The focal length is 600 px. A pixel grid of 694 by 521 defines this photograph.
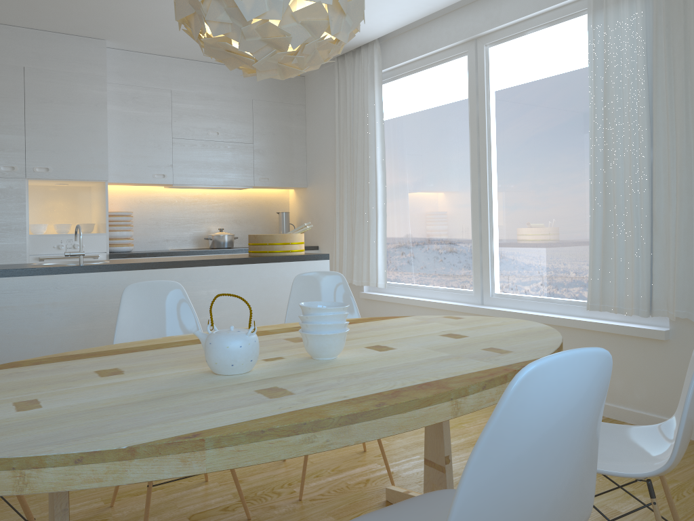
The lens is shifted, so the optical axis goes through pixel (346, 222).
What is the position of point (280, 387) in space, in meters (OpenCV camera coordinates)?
(-0.16, 0.40, 1.46)

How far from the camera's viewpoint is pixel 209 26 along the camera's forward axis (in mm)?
1706

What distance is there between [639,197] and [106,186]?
3929 mm

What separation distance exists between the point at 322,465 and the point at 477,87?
9.24 feet

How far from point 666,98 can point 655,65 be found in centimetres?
18

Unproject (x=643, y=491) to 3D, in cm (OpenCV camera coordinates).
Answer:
(122, 111, 247)

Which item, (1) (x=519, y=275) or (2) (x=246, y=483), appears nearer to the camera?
(2) (x=246, y=483)

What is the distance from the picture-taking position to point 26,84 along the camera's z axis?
4.58 m

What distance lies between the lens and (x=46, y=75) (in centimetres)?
466

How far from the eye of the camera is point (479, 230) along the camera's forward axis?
4.32m

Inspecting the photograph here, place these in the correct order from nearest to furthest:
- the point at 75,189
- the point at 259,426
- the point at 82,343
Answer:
the point at 259,426 → the point at 82,343 → the point at 75,189

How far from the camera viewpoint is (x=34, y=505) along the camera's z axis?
247 centimetres

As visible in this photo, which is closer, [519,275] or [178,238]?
[519,275]

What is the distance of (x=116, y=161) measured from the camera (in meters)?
5.13

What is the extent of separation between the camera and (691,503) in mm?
2364

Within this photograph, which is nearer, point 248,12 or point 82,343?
point 248,12

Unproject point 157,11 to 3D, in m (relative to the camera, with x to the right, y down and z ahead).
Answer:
(-1.36, -1.52, 4.31)

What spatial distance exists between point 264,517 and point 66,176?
11.2 feet

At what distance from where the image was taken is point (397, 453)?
9.68ft

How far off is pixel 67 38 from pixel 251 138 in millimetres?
1803

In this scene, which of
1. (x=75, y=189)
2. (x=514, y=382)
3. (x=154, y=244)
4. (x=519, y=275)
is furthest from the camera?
(x=154, y=244)

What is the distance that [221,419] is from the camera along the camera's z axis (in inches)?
47.8

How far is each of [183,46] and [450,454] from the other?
13.8 ft
